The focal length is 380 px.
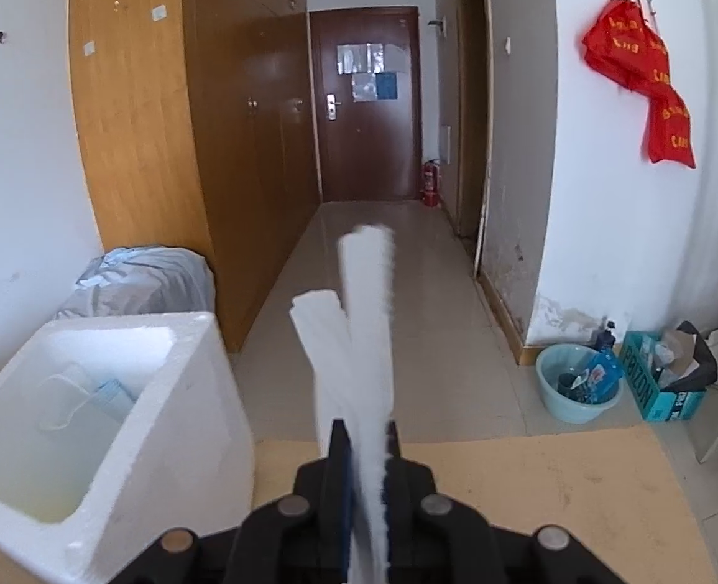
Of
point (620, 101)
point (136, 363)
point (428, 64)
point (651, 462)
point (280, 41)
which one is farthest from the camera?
point (428, 64)

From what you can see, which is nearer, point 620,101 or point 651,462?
point 651,462

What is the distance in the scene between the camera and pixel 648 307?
133.8cm

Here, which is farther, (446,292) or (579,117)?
(446,292)

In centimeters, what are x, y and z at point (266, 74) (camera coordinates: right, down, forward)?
(-56.0, -134.5, 201.6)

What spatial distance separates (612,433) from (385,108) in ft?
11.96

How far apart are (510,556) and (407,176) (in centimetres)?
388.4

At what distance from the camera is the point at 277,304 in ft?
6.89

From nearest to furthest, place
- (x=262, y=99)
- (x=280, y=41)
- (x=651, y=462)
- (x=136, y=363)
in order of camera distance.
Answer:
(x=136, y=363) → (x=651, y=462) → (x=262, y=99) → (x=280, y=41)

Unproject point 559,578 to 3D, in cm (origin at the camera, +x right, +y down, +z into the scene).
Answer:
(3.7, 5.1, 4.8)

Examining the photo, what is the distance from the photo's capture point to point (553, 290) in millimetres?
1350

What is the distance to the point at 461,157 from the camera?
8.367ft

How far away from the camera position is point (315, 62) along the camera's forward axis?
10.488 ft

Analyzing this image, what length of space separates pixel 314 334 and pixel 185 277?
1.36m

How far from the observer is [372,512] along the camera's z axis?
85mm

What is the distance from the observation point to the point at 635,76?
84.9 cm

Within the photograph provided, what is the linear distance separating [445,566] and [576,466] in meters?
0.30

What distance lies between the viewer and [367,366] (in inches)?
4.01

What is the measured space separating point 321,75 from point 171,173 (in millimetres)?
2564

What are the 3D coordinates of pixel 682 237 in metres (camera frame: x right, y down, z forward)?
(1.352, -0.275, 1.163)

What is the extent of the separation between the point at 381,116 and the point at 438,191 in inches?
36.33

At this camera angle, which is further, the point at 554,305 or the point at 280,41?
the point at 280,41

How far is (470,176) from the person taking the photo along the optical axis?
8.533 feet
